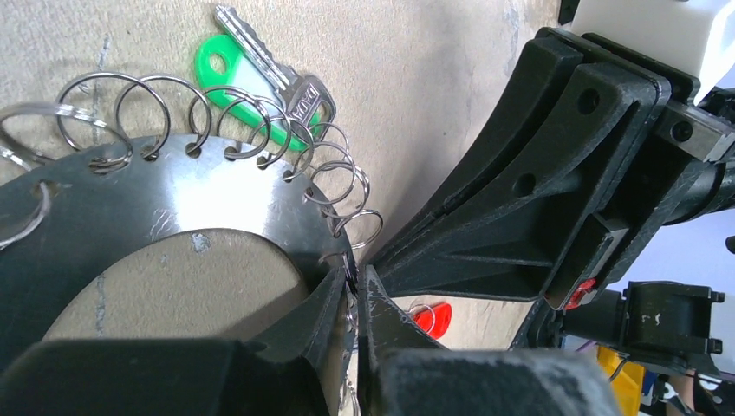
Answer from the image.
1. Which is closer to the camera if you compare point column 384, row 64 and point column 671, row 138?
point column 671, row 138
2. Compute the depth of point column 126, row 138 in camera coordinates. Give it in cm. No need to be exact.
9 centimetres
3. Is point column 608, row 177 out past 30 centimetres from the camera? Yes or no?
no
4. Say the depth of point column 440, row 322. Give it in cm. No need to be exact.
23 centimetres
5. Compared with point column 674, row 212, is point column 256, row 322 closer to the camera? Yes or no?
yes
